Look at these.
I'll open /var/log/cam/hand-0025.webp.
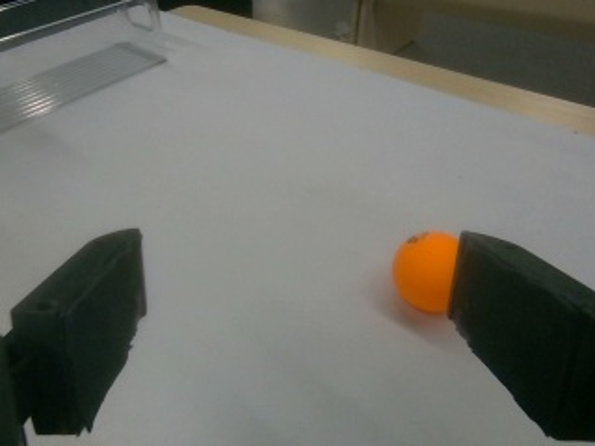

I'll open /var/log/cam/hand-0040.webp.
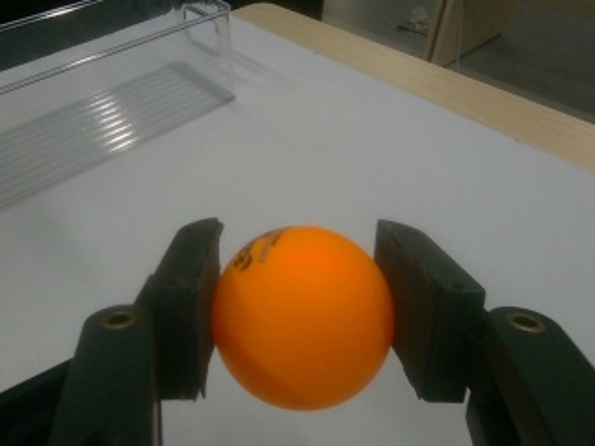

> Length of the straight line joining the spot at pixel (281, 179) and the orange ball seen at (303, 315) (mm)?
About 208 mm.
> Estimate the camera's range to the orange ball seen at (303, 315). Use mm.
Its depth is about 71 mm.
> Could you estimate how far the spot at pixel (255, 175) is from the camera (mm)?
Approximately 275 mm.
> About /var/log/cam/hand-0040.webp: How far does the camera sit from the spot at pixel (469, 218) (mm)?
Approximately 254 mm.
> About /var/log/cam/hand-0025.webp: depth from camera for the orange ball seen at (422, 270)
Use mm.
Looks like 202 mm.
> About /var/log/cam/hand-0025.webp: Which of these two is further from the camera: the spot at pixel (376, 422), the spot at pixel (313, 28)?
the spot at pixel (313, 28)
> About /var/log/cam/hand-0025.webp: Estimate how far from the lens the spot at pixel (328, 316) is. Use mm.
It's 221 mm away.
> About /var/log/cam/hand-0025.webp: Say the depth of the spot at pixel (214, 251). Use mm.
About 251 mm.
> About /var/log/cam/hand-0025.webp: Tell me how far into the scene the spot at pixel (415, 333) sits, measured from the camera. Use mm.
I'd estimate 216 mm.
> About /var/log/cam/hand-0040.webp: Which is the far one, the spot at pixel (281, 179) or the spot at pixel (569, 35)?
It's the spot at pixel (569, 35).
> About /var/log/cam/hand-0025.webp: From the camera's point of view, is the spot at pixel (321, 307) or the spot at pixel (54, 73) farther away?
The spot at pixel (54, 73) is farther.
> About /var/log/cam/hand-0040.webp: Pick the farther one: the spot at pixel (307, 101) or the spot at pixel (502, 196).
Looks like the spot at pixel (307, 101).
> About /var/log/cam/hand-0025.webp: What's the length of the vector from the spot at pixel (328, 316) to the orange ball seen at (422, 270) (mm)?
My estimate is 55 mm.
